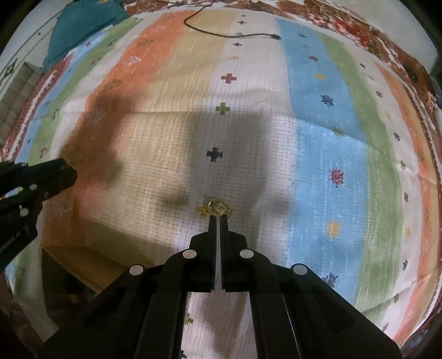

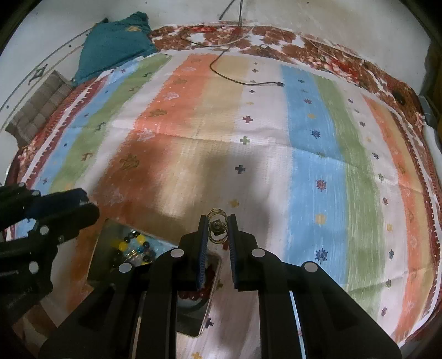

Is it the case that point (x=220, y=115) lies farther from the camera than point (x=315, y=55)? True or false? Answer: false
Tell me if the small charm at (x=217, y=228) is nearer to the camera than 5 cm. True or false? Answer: false
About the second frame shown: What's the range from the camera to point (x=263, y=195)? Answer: approx. 24.2 cm
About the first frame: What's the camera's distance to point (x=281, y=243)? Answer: approx. 14.3 cm
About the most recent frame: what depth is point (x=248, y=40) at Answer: approx. 53.5 cm
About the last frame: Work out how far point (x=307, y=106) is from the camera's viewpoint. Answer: approx. 34.1 cm
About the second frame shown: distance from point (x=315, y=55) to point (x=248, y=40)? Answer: approx. 29.7 cm
